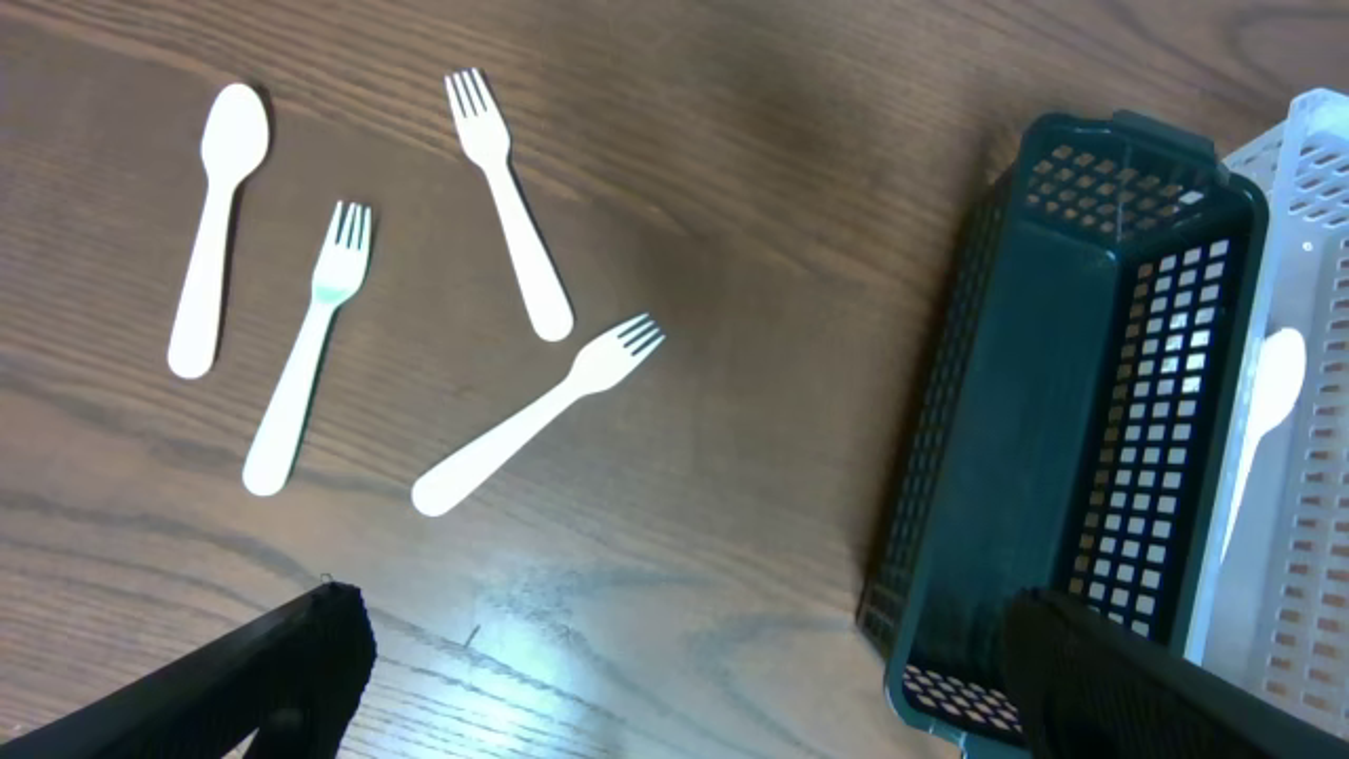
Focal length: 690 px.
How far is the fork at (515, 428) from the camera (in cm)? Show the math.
True size ≈ 16.4 cm
Edges: (414, 505), (657, 322)
Size in pixels = sqrt((657 - 414)^2 + (505 - 322)^2) = 304 px
Distance = focal length * true size / size in pixels = 690 * 16.4 / 304 = 37.2 cm
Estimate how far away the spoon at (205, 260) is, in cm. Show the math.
True size ≈ 16.1 cm
Edges: (177, 374), (248, 90)
Size in pixels = sqrt((248 - 177)^2 + (374 - 90)^2) = 293 px
Distance = focal length * true size / size in pixels = 690 * 16.1 / 293 = 37.9 cm
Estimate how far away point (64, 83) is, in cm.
37.3
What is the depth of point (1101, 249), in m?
0.410
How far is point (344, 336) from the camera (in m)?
0.371
